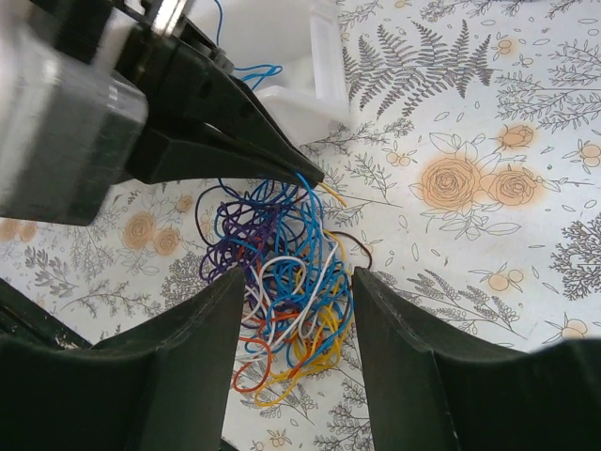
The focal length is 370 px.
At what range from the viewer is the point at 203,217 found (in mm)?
341

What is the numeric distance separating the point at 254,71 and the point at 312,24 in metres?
0.085

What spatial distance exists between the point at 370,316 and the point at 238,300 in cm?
4.9

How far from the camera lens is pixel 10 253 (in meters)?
0.433

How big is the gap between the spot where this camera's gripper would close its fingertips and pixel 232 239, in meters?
0.119

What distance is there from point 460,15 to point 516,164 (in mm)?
148

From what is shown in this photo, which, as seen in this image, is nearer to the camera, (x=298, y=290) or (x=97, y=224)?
(x=298, y=290)

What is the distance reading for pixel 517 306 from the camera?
226mm

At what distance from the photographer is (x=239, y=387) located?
27.6cm

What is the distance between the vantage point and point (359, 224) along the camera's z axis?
11.12 inches

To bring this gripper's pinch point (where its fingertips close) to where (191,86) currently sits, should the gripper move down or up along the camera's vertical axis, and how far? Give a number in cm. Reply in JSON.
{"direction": "up", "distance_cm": 7.3}

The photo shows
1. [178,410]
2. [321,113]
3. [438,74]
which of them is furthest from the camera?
[438,74]

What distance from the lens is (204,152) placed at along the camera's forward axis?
165 millimetres

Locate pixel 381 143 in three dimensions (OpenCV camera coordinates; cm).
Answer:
(6.5, -7.0, 29.8)

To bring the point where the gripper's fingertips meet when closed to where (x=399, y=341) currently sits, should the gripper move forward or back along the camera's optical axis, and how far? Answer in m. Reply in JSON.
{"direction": "back", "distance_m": 0.072}

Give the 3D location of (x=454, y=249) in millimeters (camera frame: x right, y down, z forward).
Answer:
(105, 13, 251)

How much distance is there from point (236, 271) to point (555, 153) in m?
0.234

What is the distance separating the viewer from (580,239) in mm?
226

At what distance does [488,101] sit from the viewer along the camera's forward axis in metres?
0.276

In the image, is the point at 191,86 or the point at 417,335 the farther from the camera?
the point at 191,86

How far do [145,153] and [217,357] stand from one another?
0.281 ft

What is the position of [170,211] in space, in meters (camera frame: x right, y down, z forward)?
(-0.127, -0.017, 0.359)

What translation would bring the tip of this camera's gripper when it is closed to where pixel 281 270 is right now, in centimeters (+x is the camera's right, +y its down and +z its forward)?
(-1.2, 0.7, 9.4)

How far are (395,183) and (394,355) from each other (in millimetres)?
216

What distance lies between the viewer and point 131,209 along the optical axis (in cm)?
37.9

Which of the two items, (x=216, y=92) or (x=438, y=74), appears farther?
(x=438, y=74)

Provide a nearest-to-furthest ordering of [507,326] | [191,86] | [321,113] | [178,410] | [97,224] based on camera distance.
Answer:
[178,410] < [191,86] < [507,326] < [321,113] < [97,224]
